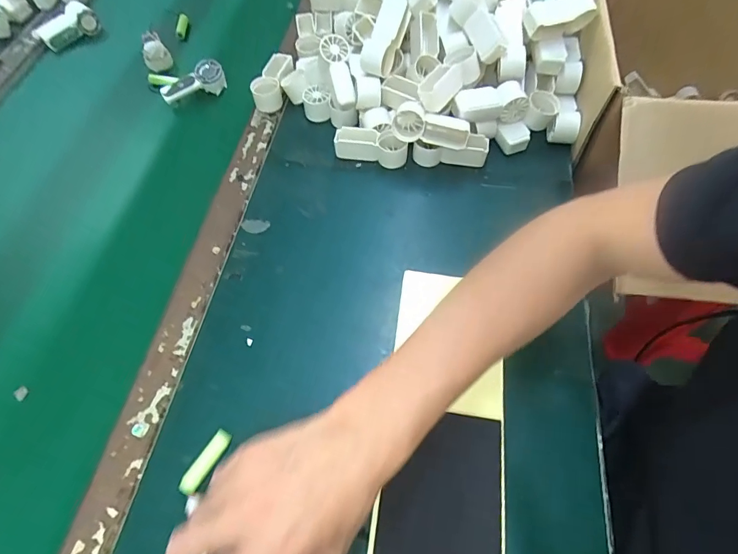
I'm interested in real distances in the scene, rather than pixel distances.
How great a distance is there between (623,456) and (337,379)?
28.7 centimetres

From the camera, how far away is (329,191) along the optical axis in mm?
545

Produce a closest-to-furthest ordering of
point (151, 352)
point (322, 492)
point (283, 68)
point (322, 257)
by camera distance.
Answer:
1. point (322, 492)
2. point (151, 352)
3. point (322, 257)
4. point (283, 68)

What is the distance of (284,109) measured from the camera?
0.625 meters

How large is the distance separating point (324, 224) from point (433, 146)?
16.3 centimetres

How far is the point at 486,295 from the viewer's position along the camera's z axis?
315 mm

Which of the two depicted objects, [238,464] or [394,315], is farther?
[394,315]

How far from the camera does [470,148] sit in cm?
53.1

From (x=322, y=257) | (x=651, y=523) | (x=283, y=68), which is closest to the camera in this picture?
(x=651, y=523)

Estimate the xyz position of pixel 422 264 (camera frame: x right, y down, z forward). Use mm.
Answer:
(60, -15, 496)

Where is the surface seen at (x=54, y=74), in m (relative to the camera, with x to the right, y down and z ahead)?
(-0.525, -0.338, 0.737)

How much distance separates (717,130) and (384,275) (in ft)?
1.203

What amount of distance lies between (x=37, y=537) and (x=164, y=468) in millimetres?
257

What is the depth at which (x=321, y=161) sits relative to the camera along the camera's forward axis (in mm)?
587

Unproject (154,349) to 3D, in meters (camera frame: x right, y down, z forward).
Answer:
(-0.218, 0.074, 0.448)

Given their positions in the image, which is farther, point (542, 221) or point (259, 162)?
point (259, 162)

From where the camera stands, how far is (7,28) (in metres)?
0.765

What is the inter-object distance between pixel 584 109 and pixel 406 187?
9.77 inches

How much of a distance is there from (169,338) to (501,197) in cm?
41.3

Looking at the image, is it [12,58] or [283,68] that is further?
[12,58]

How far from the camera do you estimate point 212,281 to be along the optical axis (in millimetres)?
492

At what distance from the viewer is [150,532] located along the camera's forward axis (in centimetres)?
36.9

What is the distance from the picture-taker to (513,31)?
587mm
